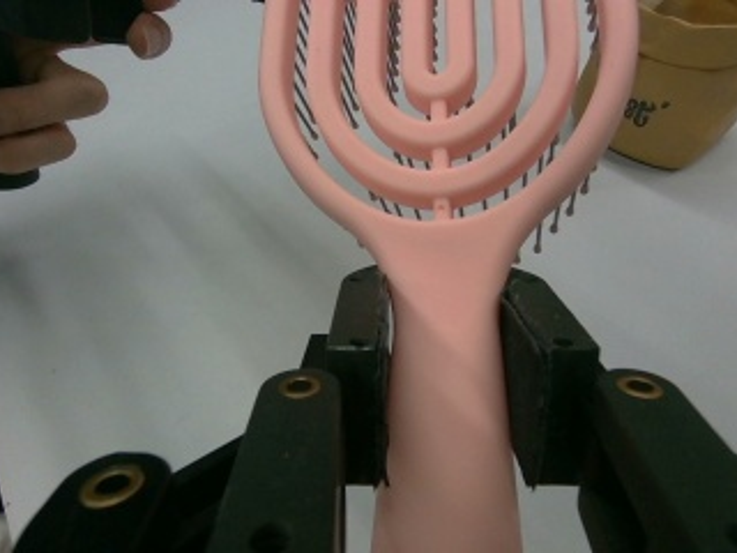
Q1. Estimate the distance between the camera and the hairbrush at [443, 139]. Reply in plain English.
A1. That's 94 mm.

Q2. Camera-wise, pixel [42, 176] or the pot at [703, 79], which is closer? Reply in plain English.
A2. Should be the pot at [703, 79].

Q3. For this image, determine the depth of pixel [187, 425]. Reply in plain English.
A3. Somewhere near 209 mm.

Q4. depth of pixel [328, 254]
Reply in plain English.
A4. The camera is 257 mm from pixel [328, 254].

